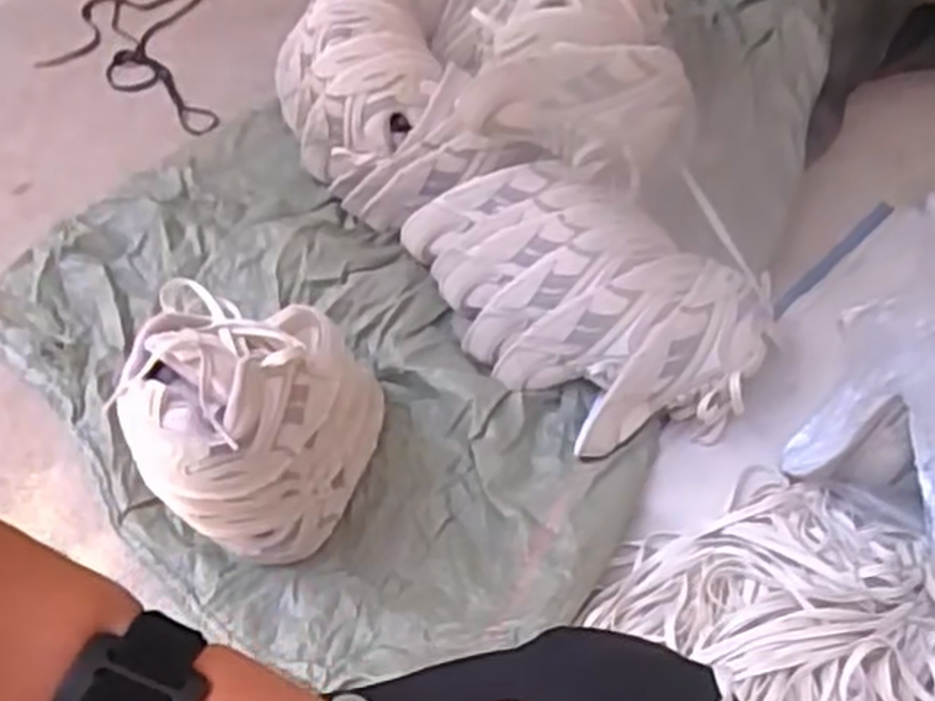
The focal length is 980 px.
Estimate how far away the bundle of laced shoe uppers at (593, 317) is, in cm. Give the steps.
Endpoints: (466, 181), (720, 424)
Real size ≈ 32.5 cm
Size in pixels = sqrt((720 - 466)^2 + (424 - 181)^2) = 352 px
Distance = focal length * real size / size in pixels = 980 * 32.5 / 352 = 90.5 cm
